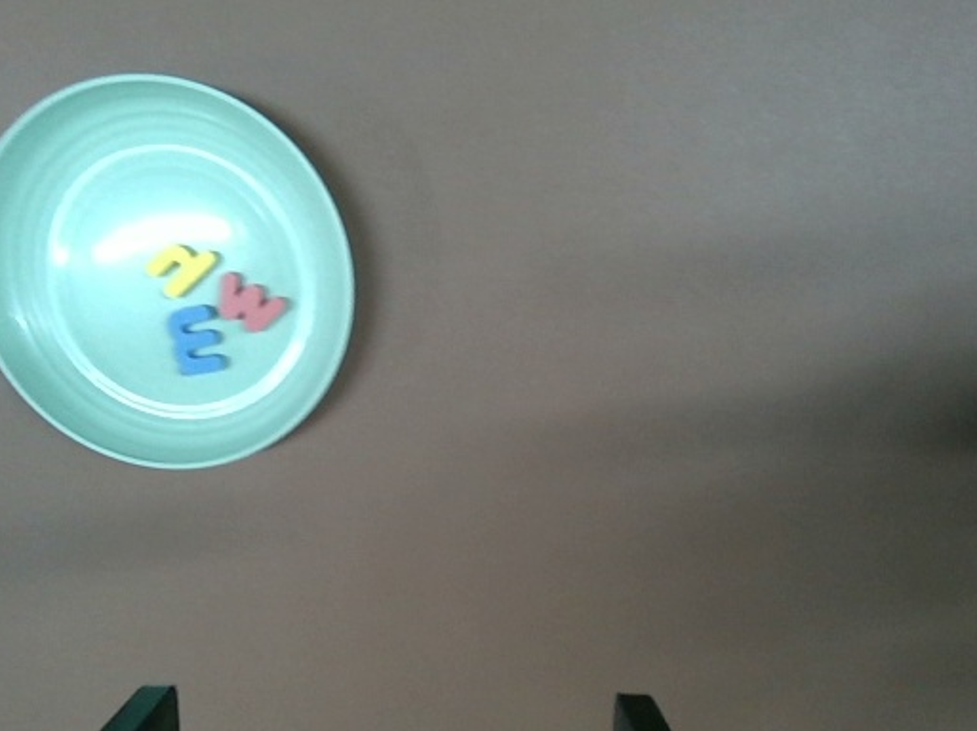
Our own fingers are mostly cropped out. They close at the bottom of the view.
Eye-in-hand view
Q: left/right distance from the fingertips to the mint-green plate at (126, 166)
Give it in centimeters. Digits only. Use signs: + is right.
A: -15.7
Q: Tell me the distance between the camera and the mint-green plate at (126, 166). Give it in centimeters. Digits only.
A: 38.5
